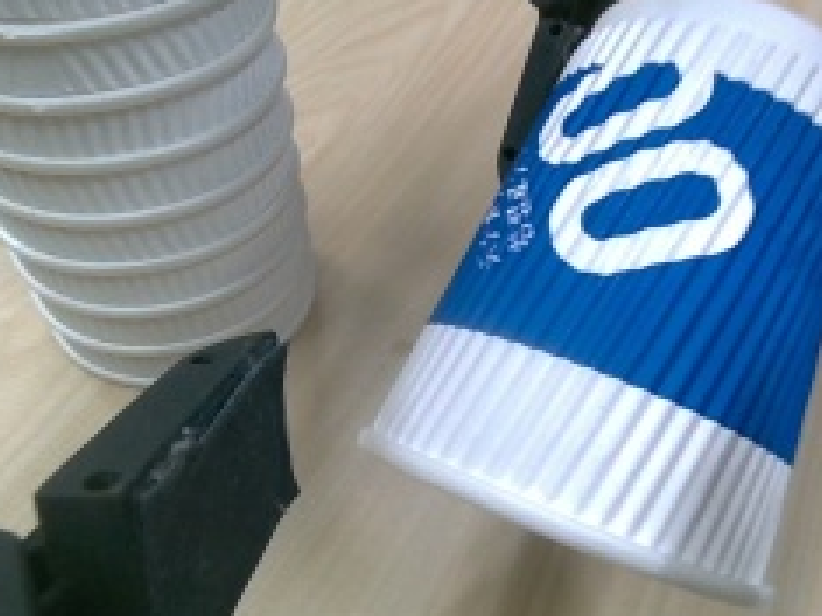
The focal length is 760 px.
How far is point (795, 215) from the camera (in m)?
0.118
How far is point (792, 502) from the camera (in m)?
0.205
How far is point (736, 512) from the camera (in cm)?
10.8
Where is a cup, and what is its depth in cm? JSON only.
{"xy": [599, 393], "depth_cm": 10.5}
